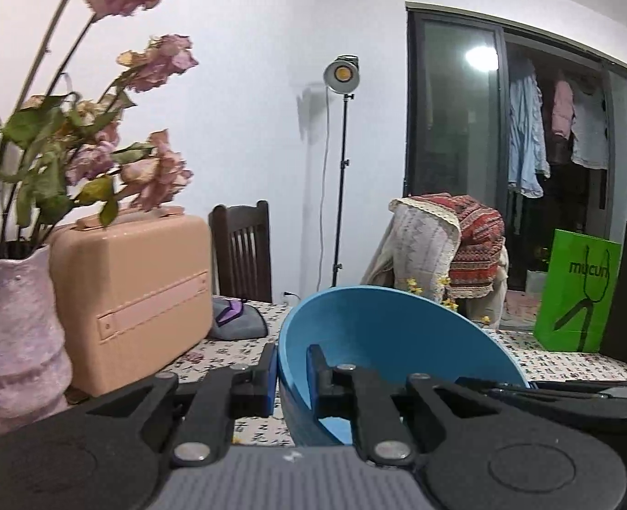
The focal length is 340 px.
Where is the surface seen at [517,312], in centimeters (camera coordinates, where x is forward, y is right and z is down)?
(309.5, 214.4, 57.7)

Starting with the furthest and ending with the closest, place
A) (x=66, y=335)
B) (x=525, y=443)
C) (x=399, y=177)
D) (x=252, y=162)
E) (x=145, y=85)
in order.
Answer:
1. (x=399, y=177)
2. (x=252, y=162)
3. (x=145, y=85)
4. (x=66, y=335)
5. (x=525, y=443)

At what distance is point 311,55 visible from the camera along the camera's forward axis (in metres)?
1.957

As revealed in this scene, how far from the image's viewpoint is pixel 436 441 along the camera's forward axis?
6.5 cm

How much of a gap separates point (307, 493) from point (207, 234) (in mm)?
595

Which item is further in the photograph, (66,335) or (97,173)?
(66,335)

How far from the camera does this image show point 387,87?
1949mm

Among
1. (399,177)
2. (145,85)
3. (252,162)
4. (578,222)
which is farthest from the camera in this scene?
(578,222)

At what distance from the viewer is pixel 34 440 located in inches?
1.73

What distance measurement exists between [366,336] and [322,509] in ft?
0.636

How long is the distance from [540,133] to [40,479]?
125.61 inches

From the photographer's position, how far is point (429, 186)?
2.131m

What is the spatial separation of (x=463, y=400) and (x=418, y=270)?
115.7cm

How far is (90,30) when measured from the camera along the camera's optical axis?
1.362 ft

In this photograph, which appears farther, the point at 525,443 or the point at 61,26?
the point at 61,26

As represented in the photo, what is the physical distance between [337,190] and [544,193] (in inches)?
87.15

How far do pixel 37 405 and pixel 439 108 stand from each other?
7.843ft

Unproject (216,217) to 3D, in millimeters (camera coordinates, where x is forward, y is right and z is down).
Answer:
(970, -283, -112)

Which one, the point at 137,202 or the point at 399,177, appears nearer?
the point at 137,202

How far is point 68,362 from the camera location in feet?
0.941

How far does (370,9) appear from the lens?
73.80 inches

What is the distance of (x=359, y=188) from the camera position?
2038 mm

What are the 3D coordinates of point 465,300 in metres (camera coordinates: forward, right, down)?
(1.352, 0.649, 0.186)
